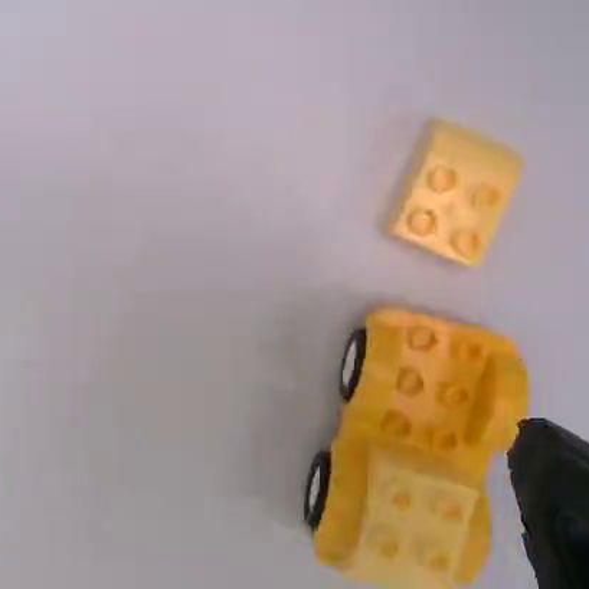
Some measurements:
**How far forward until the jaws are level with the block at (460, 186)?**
11.2 cm

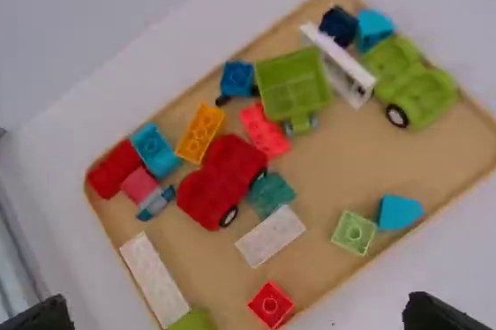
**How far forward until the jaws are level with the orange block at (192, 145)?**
28.0 cm

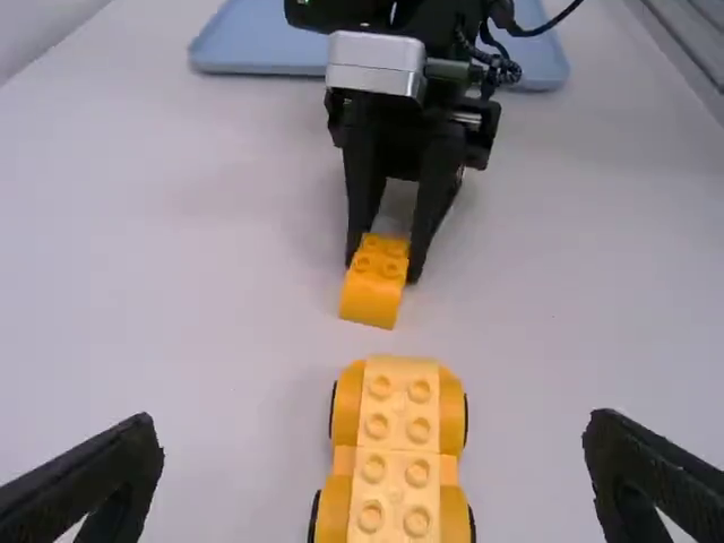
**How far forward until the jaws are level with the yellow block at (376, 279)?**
14.5 cm

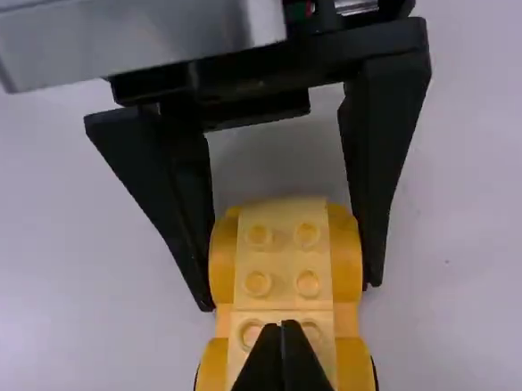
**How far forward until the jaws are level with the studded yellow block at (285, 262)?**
2.5 cm

